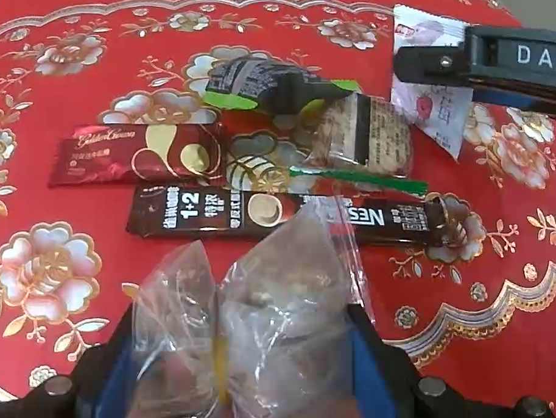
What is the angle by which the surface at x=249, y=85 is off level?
44 degrees

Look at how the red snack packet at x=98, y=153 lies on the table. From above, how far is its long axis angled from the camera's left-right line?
5 degrees

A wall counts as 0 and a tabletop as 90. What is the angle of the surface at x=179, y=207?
83 degrees

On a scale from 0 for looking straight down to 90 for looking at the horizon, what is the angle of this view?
32 degrees

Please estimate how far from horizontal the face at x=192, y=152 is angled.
15 degrees

